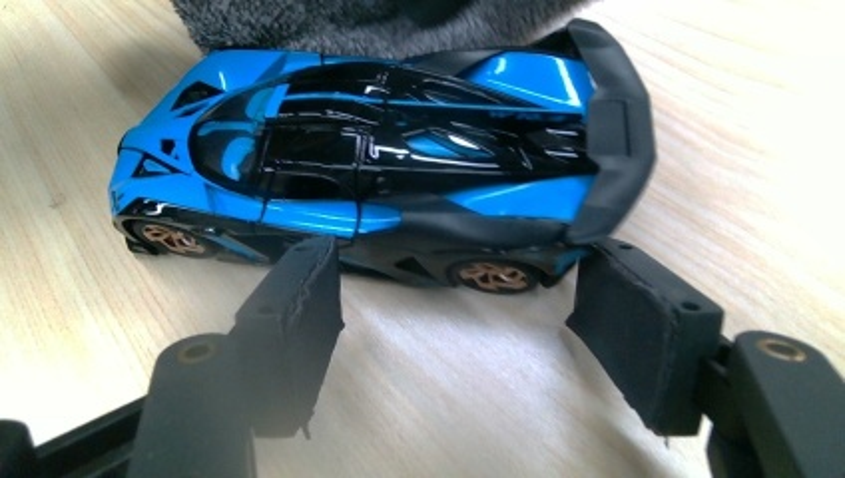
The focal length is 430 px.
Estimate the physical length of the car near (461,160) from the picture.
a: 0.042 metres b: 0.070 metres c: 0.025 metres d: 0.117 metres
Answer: d
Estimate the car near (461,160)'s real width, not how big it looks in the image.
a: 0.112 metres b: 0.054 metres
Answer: b
